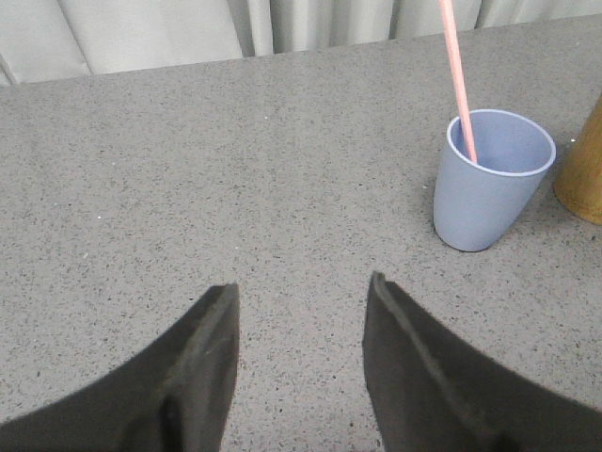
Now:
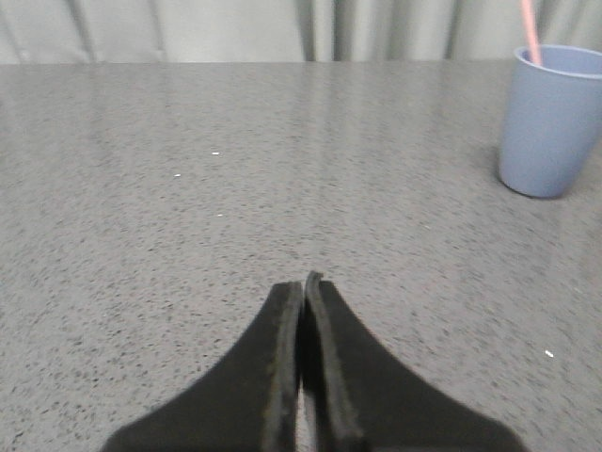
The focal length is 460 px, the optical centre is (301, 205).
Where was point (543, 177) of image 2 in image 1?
[471, 239]
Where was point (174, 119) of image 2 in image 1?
[111, 170]
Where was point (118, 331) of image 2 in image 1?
out of view
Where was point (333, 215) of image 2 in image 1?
[279, 299]
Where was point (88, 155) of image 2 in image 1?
[28, 240]
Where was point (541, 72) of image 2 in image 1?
[466, 165]
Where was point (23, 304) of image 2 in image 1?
out of view
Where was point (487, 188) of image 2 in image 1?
[423, 243]
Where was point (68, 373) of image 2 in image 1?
out of view
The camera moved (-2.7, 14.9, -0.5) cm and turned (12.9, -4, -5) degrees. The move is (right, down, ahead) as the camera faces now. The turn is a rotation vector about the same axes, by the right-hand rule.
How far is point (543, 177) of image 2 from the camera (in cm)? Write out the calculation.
Same point in image 1: (471, 239)
Lens distortion: small
Without the rotation = (471, 239) rotated by (-12.9, 4, 5) degrees = (509, 367)
Disparity in y = 367 - 177 = 190 px
Pixels from centre = 367 - 205 = 162 px
Depth = (focal length * move down - pixels from centre * move ahead) / disparity = (460 * 14.9 - 162 * (-0.5)) / 190 = (6854 - (-81)) / 190 = 6935 / 190 = 36.5 cm
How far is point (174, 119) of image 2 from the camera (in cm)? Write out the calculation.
Same point in image 1: (111, 170)
Lens distortion: small
Without the rotation = (111, 170) rotated by (-12.9, 4, 5) degrees = (146, 259)
Disparity in y = 259 - 119 = 140 px
Pixels from centre = 259 - 205 = 54 px
Depth = (focal length * move down - pixels from centre * move ahead) / disparity = (460 * 14.9 - 54 * (-0.5)) / 140 = (6854 - (-27)) / 140 = 6881 / 140 = 49.1 cm
